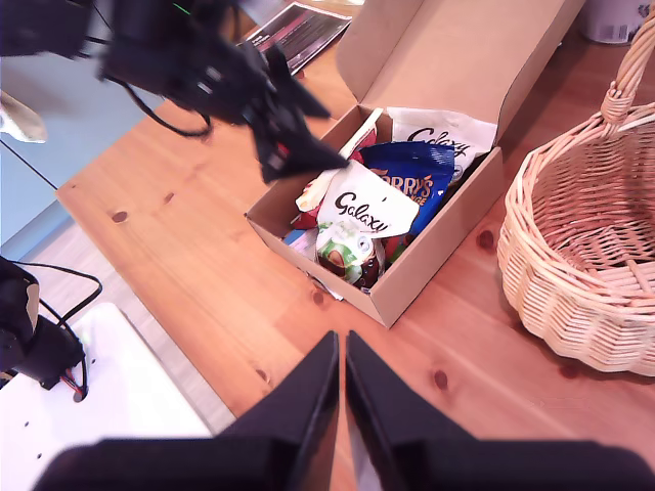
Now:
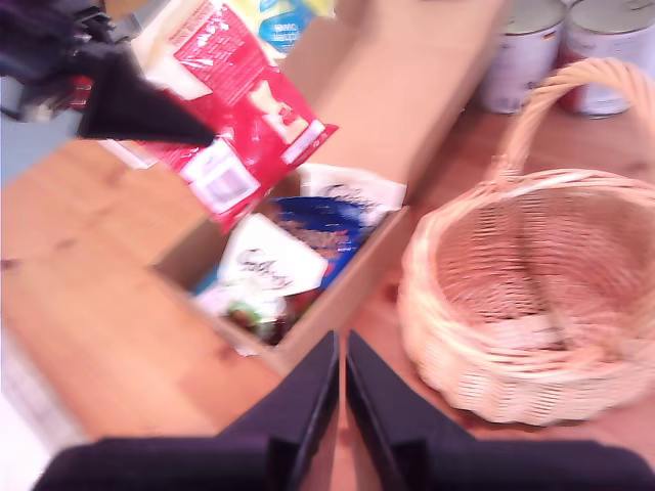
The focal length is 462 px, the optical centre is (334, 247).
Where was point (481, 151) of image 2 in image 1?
[584, 87]
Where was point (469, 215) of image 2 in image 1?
[576, 152]
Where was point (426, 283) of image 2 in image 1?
[527, 225]
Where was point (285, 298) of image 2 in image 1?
[377, 242]
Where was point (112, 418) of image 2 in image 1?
[219, 352]
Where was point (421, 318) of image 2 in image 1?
[522, 259]
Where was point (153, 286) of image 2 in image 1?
[248, 234]
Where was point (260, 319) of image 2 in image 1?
[354, 261]
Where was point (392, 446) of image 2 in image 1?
on the gripper
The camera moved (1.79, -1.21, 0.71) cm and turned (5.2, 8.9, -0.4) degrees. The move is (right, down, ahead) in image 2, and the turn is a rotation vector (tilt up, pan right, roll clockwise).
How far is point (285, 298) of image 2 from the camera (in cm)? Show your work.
Same point in image 1: (377, 242)
Lens distortion: small
With the camera's turn undone = (377, 242) rotated by (-5.2, -8.9, 0.4) degrees = (305, 284)
Shift in x = 305 - 285 = 20 px
Pixels from centre = 305 - 334 = -29 px
Depth = (focal length * move right - pixels from centre * move ahead) / shift = (462 * 1.79 - (-29) * 0.71) / 20 = (826.98 - (-20.59)) / 20 = 847.57 / 20 = 42.4 cm
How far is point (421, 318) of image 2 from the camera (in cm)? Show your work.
Same point in image 1: (522, 259)
Lens distortion: small
With the camera's turn undone = (522, 259) rotated by (-5.2, -8.9, 0.4) degrees = (443, 301)
Shift in x = 443 - 421 = 22 px
Pixels from centre = 443 - 334 = 109 px
Depth = (focal length * move right - pixels from centre * move ahead) / shift = (462 * 1.79 - 109 * 0.71) / 22 = (826.98 - 77.39) / 22 = 749.59 / 22 = 34.1 cm
